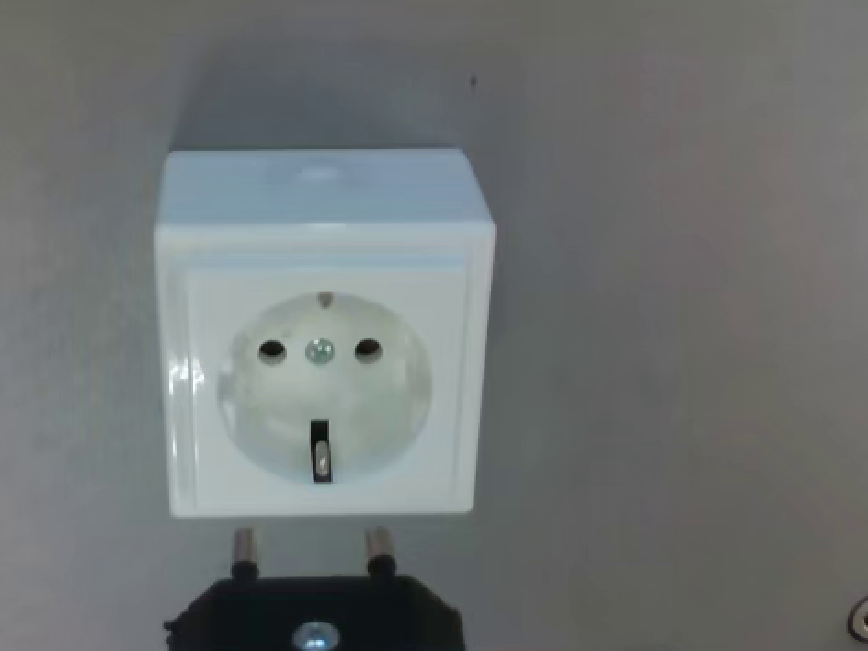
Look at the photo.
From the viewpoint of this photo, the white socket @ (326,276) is twenty centimetres away.
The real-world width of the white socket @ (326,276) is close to six centimetres.
